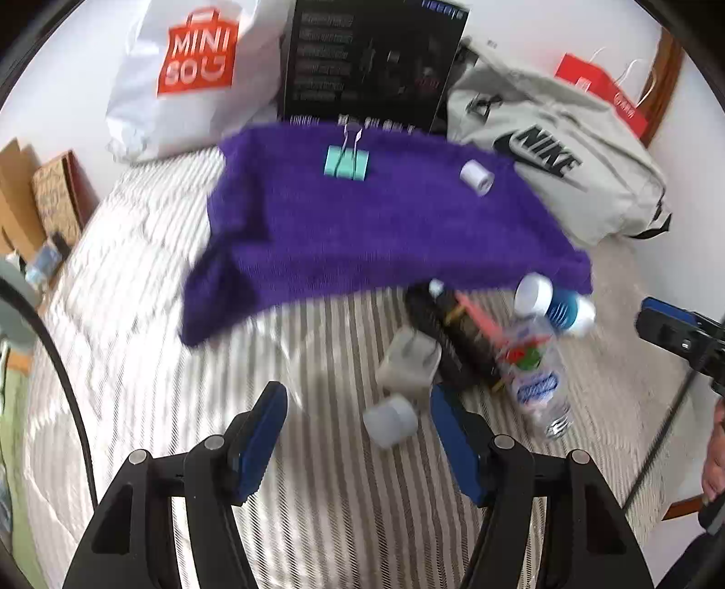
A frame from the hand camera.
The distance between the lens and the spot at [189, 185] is 0.240 m.
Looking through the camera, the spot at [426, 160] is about 0.311 m away.
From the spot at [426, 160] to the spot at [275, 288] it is 0.253 m.
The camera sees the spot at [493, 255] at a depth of 0.187 m.
